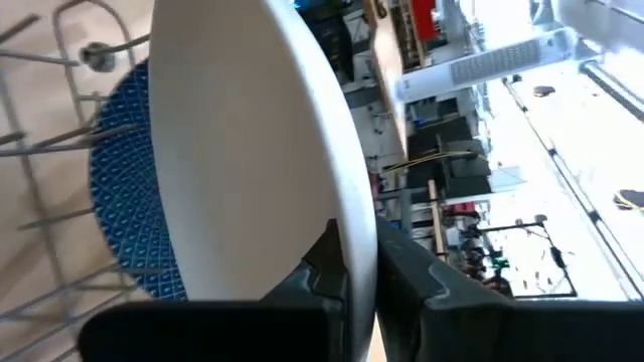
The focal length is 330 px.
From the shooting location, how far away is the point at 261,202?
6.19 inches

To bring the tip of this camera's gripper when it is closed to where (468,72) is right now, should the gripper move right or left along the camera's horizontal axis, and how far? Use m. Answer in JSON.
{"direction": "right", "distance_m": 0.709}

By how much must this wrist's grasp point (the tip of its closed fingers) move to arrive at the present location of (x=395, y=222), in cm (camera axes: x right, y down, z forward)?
(68.8, 39.6, 293.6)

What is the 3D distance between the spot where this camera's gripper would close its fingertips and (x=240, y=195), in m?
0.08

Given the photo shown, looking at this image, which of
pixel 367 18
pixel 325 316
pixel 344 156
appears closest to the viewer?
pixel 325 316

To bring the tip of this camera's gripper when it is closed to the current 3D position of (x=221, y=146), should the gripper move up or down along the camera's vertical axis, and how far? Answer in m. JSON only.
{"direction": "up", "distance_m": 0.035}

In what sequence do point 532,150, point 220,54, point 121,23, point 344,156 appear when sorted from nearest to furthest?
point 344,156, point 220,54, point 121,23, point 532,150

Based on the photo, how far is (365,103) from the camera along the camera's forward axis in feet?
6.44

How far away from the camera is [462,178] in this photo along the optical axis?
3504 mm

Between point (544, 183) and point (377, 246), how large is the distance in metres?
4.35

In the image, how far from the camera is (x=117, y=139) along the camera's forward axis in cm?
23.7

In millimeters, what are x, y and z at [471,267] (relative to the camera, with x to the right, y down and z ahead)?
(1379, 823, 2979)

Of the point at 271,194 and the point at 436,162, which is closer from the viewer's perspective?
the point at 271,194

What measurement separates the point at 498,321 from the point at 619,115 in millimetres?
4652

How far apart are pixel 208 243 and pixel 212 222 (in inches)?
0.56

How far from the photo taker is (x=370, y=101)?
6.384 ft

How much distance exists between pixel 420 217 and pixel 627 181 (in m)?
2.09

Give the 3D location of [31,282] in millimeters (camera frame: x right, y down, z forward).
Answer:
(-212, 76, 237)

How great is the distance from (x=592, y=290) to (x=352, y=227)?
432.2 cm

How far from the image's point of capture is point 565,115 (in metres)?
3.74

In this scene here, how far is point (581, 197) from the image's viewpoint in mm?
3400

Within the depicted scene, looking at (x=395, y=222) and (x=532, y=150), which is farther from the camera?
(x=532, y=150)

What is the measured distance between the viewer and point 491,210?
3.73 m

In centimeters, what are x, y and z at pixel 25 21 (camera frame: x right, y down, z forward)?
(-24.5, -13.0, 26.9)

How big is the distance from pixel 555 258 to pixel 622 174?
1.17 meters

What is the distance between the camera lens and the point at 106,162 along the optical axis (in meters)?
0.23

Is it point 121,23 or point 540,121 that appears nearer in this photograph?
point 121,23
